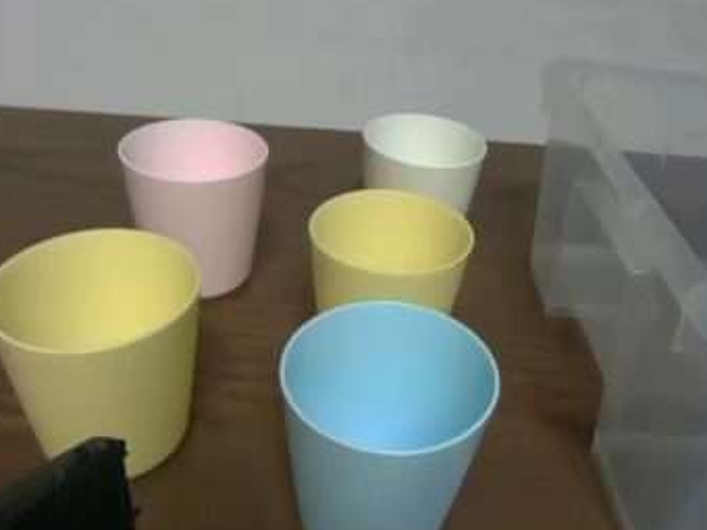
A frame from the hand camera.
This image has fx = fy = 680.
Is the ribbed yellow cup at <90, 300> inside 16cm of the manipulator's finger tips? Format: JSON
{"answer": false}

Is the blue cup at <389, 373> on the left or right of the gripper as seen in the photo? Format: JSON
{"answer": "left"}

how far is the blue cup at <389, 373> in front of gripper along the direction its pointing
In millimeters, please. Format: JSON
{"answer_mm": 152}

